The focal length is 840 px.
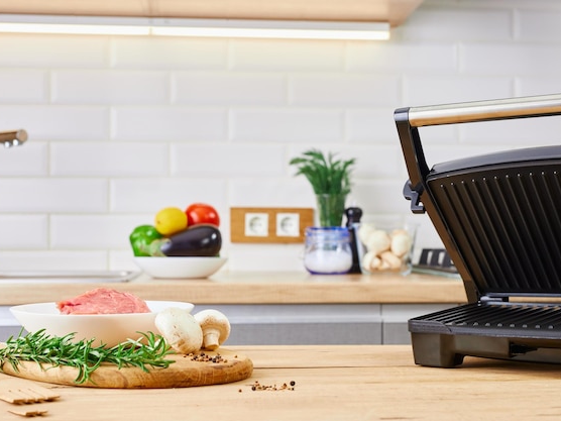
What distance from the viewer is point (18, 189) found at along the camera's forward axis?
2.60 meters

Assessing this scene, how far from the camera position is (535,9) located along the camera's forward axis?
2.79 meters

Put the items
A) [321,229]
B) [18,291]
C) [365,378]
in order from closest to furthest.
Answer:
[365,378]
[18,291]
[321,229]

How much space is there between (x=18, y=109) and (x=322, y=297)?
119 cm

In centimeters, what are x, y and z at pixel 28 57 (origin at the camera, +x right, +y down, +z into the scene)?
(-79, -48, 261)

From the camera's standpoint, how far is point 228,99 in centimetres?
267

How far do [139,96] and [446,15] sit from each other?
1.03 meters

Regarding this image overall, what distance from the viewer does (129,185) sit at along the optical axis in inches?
104

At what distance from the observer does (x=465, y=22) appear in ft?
9.06

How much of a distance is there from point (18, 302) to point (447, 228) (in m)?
1.23

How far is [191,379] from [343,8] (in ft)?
5.92

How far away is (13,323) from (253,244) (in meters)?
0.88

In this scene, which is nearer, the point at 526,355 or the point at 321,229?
the point at 526,355

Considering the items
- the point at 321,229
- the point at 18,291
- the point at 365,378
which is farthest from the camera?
the point at 321,229

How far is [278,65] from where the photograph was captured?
8.82ft

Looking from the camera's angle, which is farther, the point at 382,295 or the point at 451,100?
the point at 451,100

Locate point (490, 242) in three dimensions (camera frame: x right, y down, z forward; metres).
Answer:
(0.28, 0.04, 1.12)

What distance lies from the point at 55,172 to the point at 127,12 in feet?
1.78

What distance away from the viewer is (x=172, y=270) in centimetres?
222

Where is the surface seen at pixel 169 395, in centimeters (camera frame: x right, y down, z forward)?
(-11, 19, 84)

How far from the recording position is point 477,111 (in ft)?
3.21

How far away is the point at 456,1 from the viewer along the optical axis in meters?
2.75

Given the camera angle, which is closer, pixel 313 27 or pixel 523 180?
pixel 523 180
